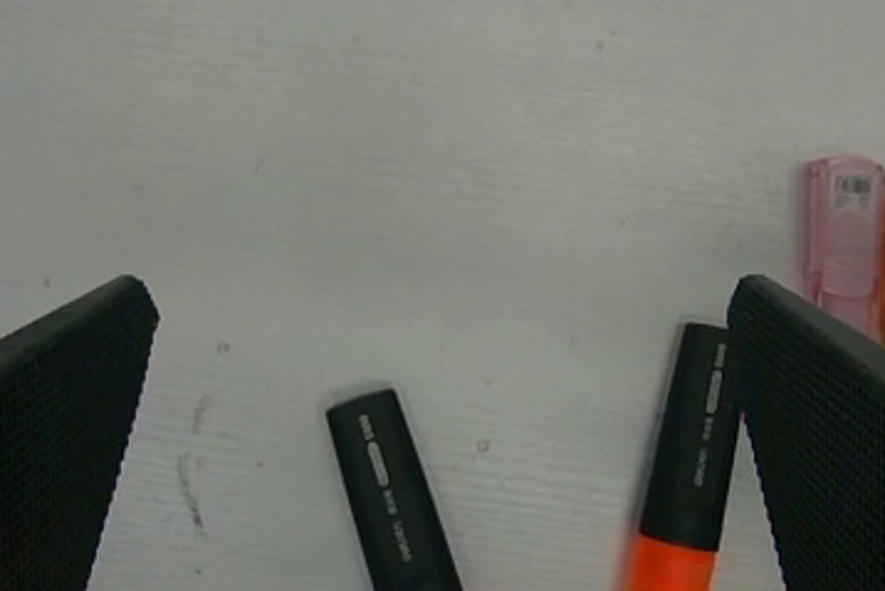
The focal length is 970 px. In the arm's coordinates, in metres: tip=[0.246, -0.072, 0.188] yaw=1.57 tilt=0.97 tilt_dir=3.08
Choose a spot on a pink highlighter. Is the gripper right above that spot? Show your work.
Pink highlighter: pixel (844, 181)
Spot straight below the gripper: (405, 320)
Offset right in the picture ≈ 0.150 m
Offset up in the picture ≈ 0.047 m
Picture right, in the arm's axes = (cos(yaw), sin(yaw)) = (cos(1.57), sin(1.57)) = (0.001, 1.000)
Picture up, in the arm's axes = (-sin(yaw), cos(yaw)) = (-1.000, 0.001)
Move = offset right * picture right + offset up * picture up = 0.150 * (0.001, 1.000) + 0.047 * (-1.000, 0.001) = (-0.047, 0.150) m
Target = tip + move = (0.246, -0.072) + (-0.047, 0.150) = (0.199, 0.078) m
Distance to move = sqrt((-0.047)^2 + 0.150^2) = 0.157 m
Lined up (within 0.02 m)? 0.157 >= 0.02, so no
